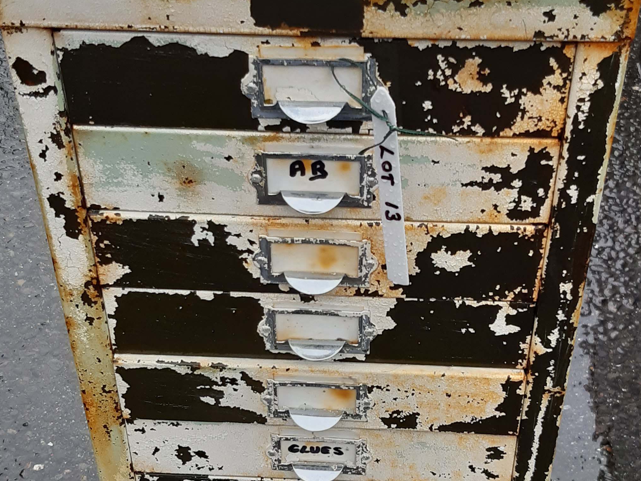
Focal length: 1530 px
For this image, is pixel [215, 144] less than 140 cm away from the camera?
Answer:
yes
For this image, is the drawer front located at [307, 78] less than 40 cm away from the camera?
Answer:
no
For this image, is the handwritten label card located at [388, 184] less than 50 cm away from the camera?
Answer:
no
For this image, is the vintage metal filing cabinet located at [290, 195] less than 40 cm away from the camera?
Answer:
no
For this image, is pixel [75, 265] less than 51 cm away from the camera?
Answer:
no
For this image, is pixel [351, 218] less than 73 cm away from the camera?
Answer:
no
